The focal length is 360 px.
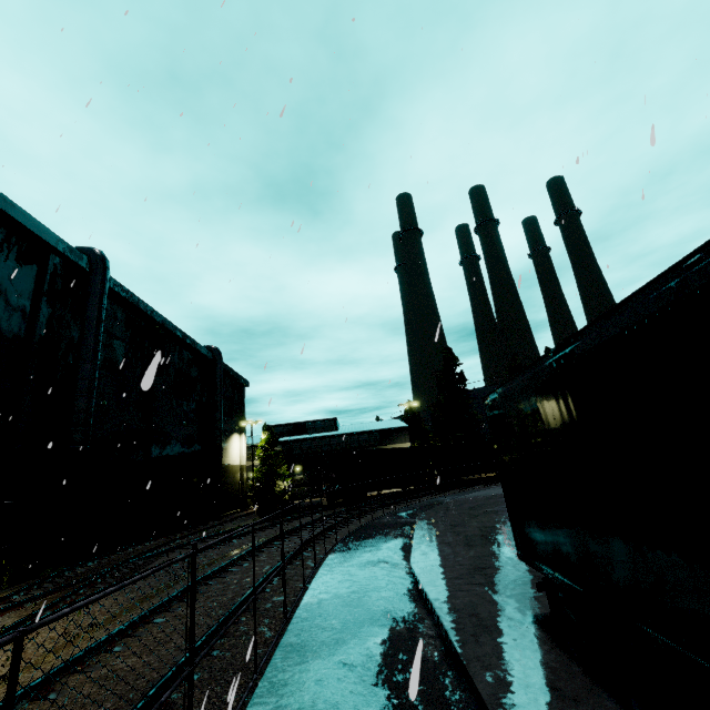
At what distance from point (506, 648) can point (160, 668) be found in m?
5.32

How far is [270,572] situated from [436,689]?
6.02m

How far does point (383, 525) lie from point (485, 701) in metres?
14.9

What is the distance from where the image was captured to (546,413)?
4.56 metres

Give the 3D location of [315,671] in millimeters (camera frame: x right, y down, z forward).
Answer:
(-589, 4736, 5309)

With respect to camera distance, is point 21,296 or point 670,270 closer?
point 670,270

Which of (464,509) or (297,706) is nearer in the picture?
(297,706)

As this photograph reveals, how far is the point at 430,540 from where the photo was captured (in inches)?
490

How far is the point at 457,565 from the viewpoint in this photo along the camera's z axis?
9.24 metres

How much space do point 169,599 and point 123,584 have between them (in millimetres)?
7749

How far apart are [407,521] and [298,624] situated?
12.7 meters

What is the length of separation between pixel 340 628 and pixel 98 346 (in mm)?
18703

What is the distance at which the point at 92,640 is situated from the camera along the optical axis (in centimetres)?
720

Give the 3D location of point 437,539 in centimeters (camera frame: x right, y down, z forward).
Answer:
(291, 651, 1251)

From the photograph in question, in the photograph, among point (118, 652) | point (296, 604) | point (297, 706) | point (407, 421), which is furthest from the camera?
point (407, 421)

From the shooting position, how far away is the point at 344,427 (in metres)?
55.5

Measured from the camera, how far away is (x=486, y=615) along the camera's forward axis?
6.18 meters

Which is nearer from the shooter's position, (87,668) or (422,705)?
(422,705)

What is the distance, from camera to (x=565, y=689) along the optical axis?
405cm

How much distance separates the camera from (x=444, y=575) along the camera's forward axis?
28.1ft

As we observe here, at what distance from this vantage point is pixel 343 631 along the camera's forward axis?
6.53m

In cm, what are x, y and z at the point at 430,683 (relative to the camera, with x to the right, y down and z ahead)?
(112, 485, 523)

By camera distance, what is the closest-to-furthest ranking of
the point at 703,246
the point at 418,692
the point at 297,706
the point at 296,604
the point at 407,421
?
the point at 703,246 < the point at 297,706 < the point at 418,692 < the point at 296,604 < the point at 407,421
